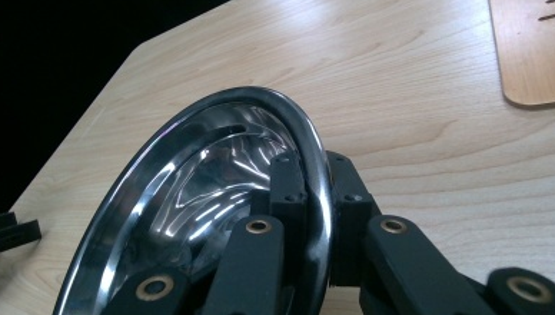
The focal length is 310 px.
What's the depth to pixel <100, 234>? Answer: Roughly 15.5 centimeters.
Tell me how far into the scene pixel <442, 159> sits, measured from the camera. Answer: Roughly 17.0 centimeters.
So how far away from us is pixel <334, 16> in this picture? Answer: Roughly 32.4 centimeters.
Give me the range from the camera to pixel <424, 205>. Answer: Roughly 16.0 centimeters.
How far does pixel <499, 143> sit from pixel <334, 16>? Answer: Roughly 22.5 centimeters.
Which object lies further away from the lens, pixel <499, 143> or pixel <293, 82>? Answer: Pixel <293, 82>.
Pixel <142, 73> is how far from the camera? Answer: Roughly 55.9 centimeters.
